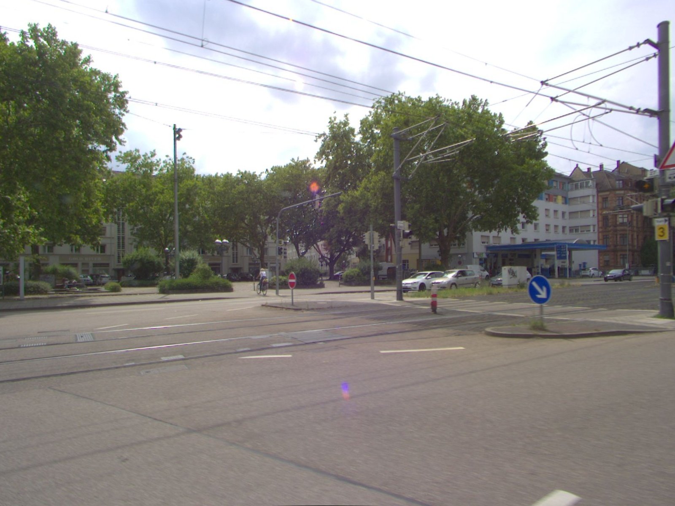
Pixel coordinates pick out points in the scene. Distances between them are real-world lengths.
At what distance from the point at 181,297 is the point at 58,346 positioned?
17.3 m

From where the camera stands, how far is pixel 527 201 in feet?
137

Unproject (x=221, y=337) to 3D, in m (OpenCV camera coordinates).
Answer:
(-2.50, 1.75, 8.77)

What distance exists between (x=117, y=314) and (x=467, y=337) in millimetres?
12506

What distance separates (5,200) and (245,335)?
30.4 m

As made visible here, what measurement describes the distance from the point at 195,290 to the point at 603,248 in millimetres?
65063

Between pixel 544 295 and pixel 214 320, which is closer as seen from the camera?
pixel 544 295

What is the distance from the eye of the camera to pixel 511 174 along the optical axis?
134ft

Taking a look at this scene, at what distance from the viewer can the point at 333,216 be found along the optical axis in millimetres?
56055

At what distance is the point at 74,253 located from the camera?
69024mm

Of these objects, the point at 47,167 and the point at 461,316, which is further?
the point at 47,167

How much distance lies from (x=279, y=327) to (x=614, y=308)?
11.8 meters

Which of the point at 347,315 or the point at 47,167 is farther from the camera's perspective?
the point at 47,167

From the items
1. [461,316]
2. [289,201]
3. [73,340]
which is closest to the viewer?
[73,340]

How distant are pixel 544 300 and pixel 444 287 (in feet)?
58.1

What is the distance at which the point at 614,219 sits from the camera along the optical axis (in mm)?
79488

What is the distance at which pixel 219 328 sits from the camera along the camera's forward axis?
405 inches

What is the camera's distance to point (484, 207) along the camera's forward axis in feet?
142

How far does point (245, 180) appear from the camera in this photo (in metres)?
64.0

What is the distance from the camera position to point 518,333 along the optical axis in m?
8.37

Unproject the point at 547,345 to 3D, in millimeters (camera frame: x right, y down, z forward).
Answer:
(3860, 1645, 7724)

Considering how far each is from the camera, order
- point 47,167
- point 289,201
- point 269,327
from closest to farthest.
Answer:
1. point 269,327
2. point 47,167
3. point 289,201

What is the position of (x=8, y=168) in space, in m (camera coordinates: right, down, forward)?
(-20.67, -5.15, 25.48)
